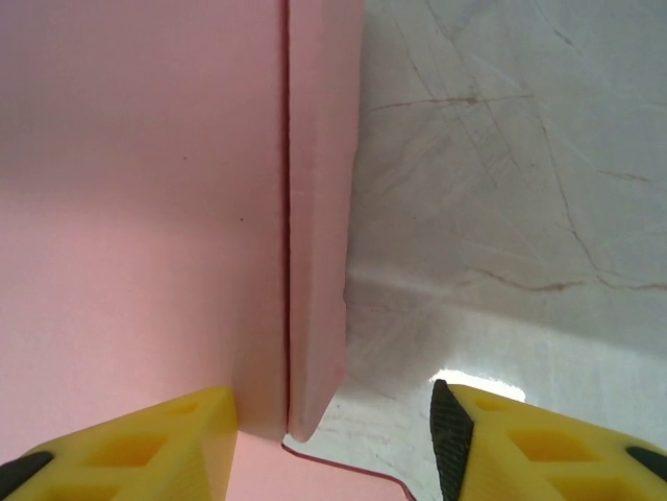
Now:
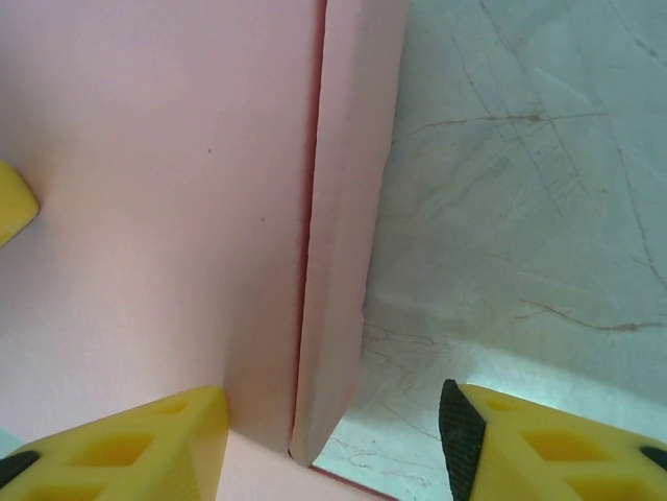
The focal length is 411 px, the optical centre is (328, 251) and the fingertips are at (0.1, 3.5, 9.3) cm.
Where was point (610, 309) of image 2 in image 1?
[540, 271]
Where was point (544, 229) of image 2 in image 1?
[483, 201]
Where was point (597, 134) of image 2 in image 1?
[525, 114]
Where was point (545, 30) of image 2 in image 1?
[478, 20]
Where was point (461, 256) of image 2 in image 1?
[411, 228]
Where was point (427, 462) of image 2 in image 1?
[387, 422]
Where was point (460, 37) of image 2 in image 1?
[403, 25]
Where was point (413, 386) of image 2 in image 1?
[372, 352]
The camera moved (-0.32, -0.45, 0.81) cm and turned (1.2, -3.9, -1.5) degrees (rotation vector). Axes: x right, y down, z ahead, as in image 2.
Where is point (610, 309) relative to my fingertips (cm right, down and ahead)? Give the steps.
Same point in image 1: (540, 271)
Lens distortion: small
Corrected for the turn = (540, 271) rotated by (-1.2, 3.9, 1.5) degrees = (576, 287)
Parallax in x = 576 − 610 = -34 px
Pixels from centre = 576 − 328 = 248 px
Depth = (focal length × move right − pixels from centre × move ahead) ÷ parallax = (411 × (-0.32) − 248 × 0.81) ÷ (-34) = (-131.52 − 200.88) ÷ (-34) = -332.4 ÷ (-34) = 9.8 cm
Right of the camera = (x − centre x) × depth ÷ focal length = (610 − 328) × 9.8 ÷ 411 = 6.7 cm
Down from the camera = (y − centre y) × depth ÷ focal length = (309 − 251) × 9.8 ÷ 411 = 1.4 cm
From the fingertips = (right, down, depth) − fingertips = (6.7, 1.4, 9.8) − (0.1, 3.5, 9.3) = (6.6, -2.1, 0.5) cm
If I closed now, would that point be between the fingertips? no
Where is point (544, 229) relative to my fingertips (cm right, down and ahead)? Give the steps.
Same point in image 1: (483, 201)
Lens distortion: small
Corrected for the turn = (483, 201) rotated by (-1.2, 3.9, 1.5) degrees = (517, 213)
Parallax in x = 517 − 544 = -27 px
Pixels from centre = 517 − 328 = 189 px
Depth = (focal length × move right − pixels from centre × move ahead) ÷ parallax = (411 × (-0.32) − 189 × 0.81) ÷ (-27) = (-131.52 − 153.09) ÷ (-27) = -284.61 ÷ (-27) = 10.5 cm
Right of the camera = (x − centre x) × depth ÷ focal length = (544 − 328) × 10.5 ÷ 411 = 5.5 cm
Down from the camera = (y − centre y) × depth ÷ focal length = (229 − 251) × 10.5 ÷ 411 = -0.6 cm
From the fingertips = (right, down, depth) − fingertips = (5.5, -0.6, 10.5) − (0.1, 3.5, 9.3) = (5.4, -4.1, 1.2) cm
If I closed now, would that point be between the fingertips? no
